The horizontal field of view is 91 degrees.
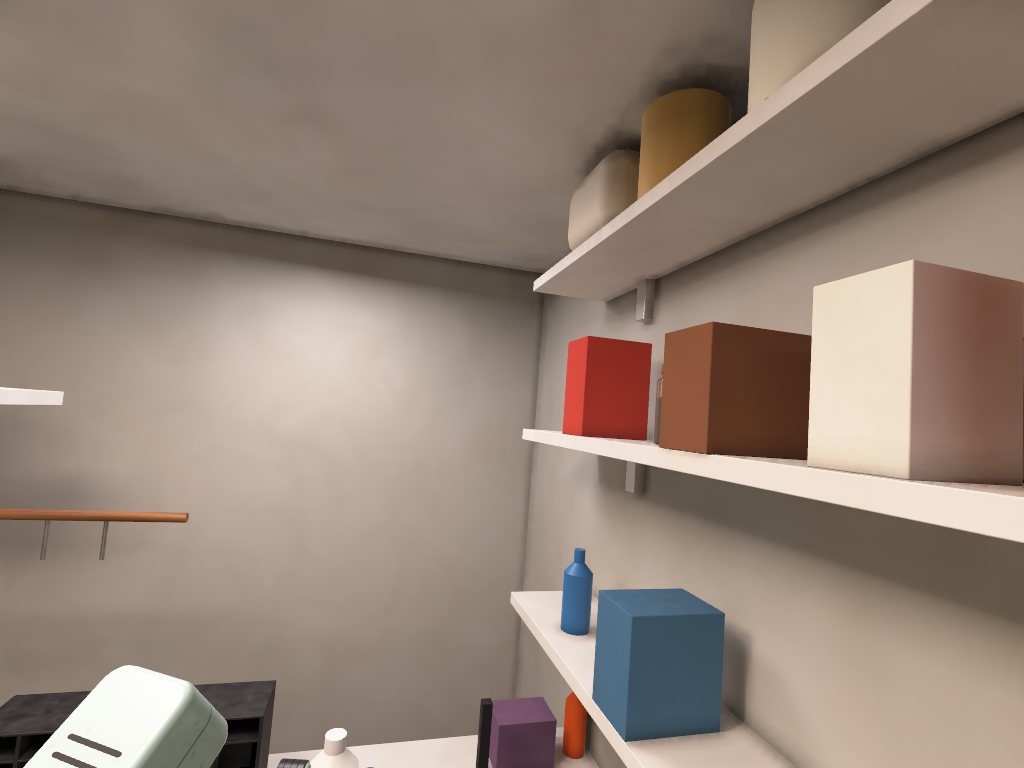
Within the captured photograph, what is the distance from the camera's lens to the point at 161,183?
68.81 inches

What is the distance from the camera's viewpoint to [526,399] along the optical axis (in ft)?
7.933

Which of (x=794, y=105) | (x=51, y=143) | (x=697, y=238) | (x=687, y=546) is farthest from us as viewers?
(x=51, y=143)

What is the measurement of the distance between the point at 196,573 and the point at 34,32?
179.8 cm

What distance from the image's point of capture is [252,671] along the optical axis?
2054 mm

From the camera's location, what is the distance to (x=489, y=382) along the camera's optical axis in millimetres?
2373

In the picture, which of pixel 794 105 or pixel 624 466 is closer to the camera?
pixel 794 105

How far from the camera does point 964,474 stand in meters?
0.509

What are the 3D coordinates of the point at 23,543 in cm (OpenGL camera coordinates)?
(-181.5, -59.3, -187.3)

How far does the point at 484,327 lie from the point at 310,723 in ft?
6.060

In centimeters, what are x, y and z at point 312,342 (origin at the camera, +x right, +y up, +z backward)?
(-86.0, 17.9, -217.3)

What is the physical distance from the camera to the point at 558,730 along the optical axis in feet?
5.665

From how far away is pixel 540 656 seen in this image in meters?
2.076

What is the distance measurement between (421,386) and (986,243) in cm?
193.7

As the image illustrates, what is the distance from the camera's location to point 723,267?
1176mm

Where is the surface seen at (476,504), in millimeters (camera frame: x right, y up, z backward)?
(-164, -557, -2330)

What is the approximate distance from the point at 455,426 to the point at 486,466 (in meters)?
0.238

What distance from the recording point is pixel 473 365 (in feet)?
7.732

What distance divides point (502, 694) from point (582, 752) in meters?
0.849

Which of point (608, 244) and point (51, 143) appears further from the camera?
point (51, 143)

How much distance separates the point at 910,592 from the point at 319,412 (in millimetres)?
2020

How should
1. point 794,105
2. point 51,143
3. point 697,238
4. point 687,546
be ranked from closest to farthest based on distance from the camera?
point 794,105, point 697,238, point 687,546, point 51,143
